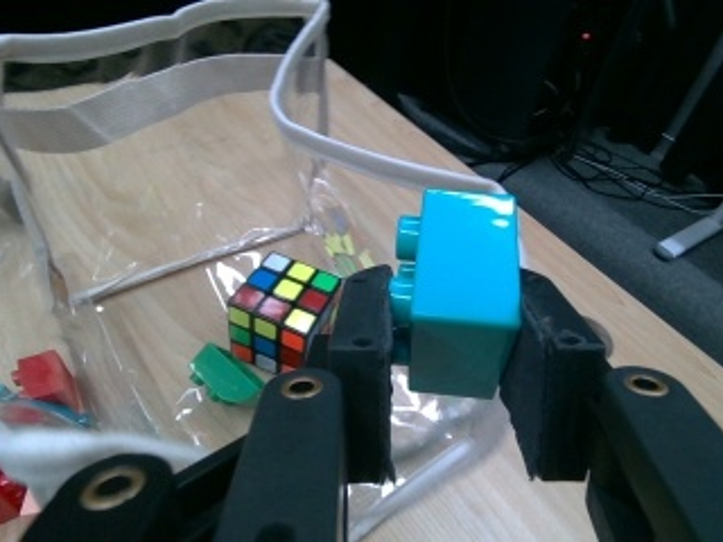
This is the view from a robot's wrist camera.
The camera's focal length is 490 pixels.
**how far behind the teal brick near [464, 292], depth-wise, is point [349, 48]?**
Approximately 165.4 centimeters

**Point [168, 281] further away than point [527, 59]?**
No

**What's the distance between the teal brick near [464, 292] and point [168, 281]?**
Approximately 34.5 centimeters

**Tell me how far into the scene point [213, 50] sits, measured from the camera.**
Approximately 28.5 centimeters

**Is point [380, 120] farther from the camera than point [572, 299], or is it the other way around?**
Point [380, 120]

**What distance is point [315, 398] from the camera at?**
Approximately 6.6 centimeters

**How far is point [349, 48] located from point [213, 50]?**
Approximately 160.4 centimeters

